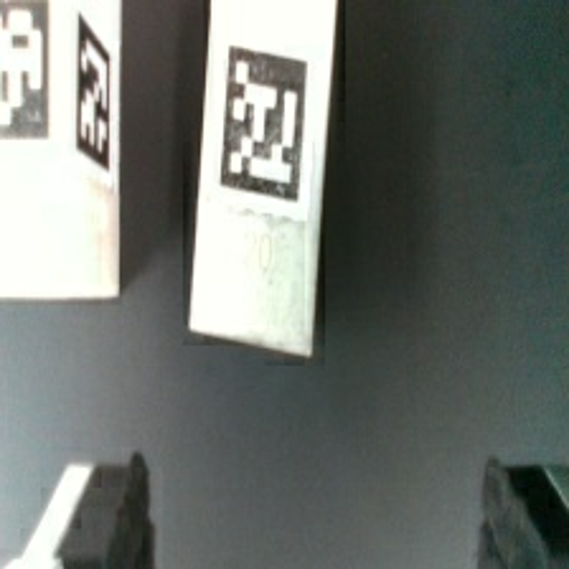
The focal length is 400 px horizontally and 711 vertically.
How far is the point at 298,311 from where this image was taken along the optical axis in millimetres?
95

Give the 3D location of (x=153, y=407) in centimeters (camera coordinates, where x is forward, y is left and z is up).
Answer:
(12.5, 4.2, -2.2)

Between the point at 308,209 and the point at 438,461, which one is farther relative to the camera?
the point at 438,461

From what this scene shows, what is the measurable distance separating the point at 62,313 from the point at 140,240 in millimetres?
27

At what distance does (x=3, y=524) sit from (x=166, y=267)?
0.067 m

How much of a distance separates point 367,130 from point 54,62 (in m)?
0.087

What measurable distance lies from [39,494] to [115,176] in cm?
6.0

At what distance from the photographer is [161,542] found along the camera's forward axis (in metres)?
0.125

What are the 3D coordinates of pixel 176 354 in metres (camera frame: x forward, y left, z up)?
(0.126, 0.035, -0.013)

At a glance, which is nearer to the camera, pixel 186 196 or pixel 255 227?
pixel 255 227

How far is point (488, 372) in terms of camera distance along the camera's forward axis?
12.9 centimetres

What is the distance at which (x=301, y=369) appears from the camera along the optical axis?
5.01 inches

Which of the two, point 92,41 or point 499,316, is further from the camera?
point 499,316

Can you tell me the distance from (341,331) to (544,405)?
0.220 ft

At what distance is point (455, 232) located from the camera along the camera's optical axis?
129mm

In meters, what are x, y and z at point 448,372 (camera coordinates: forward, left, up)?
(0.129, -0.051, -0.017)

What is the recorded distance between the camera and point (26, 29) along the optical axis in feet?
0.304

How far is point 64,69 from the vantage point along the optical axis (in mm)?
94

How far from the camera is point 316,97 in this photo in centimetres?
9.6

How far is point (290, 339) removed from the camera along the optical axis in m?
0.095

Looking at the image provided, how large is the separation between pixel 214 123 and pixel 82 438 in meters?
0.073
